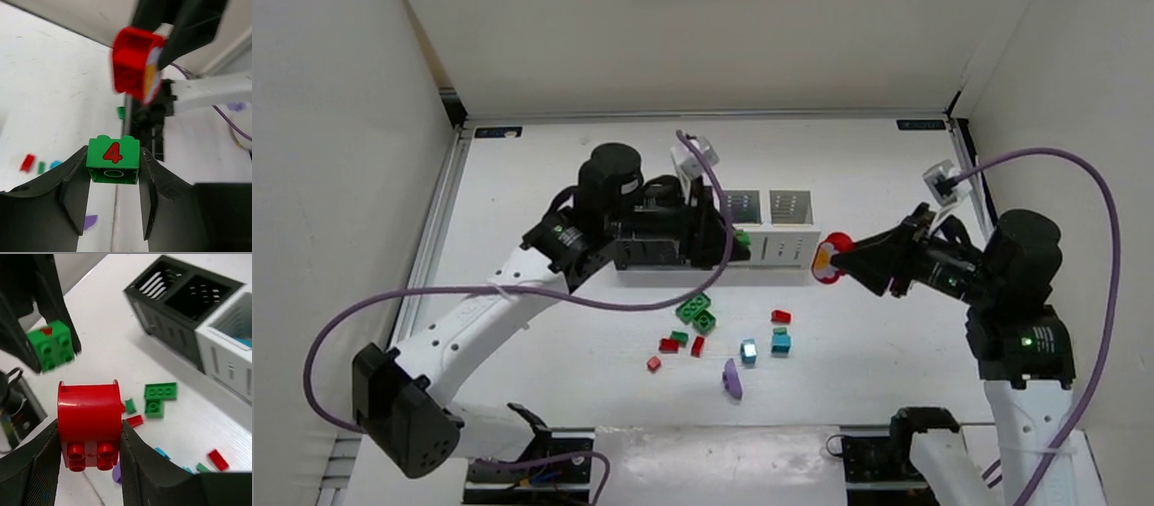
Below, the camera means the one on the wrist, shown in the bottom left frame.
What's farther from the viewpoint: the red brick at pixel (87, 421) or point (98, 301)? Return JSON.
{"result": "point (98, 301)"}
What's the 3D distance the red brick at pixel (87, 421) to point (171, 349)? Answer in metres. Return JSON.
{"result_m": 0.460}
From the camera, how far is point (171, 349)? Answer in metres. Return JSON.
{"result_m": 0.564}
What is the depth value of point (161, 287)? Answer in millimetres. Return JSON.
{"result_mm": 556}
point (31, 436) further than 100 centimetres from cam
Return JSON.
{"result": false}
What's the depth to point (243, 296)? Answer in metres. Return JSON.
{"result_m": 0.404}
